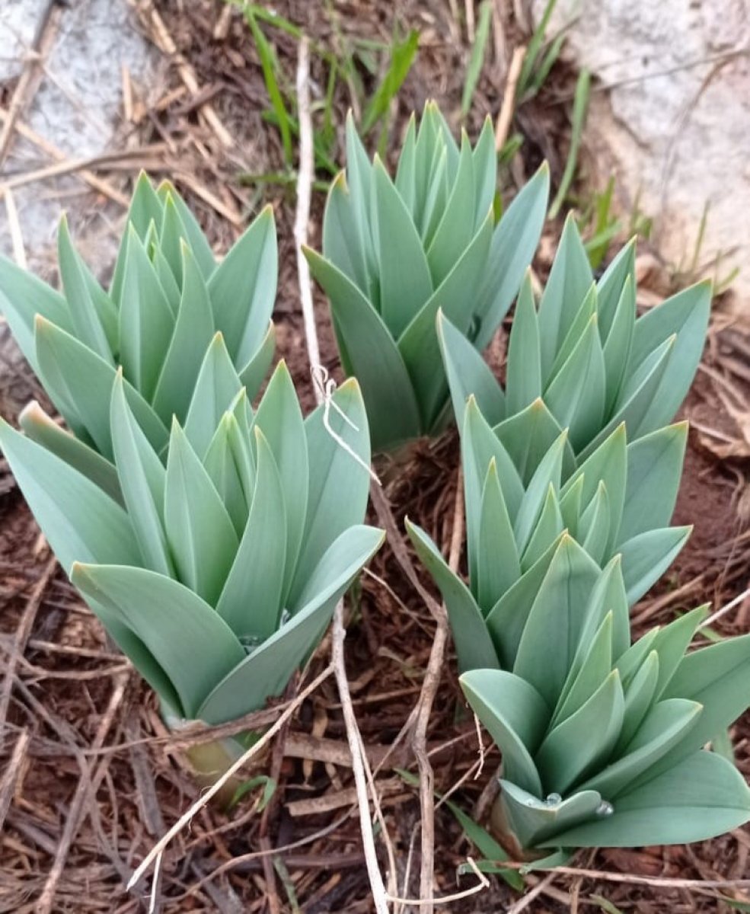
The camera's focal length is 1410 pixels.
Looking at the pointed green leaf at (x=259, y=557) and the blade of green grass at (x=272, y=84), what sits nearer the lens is the pointed green leaf.
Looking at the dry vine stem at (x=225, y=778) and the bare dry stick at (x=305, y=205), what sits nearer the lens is the dry vine stem.
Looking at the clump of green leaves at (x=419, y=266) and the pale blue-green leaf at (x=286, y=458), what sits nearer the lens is the pale blue-green leaf.
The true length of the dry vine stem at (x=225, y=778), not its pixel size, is 5.1 inches.
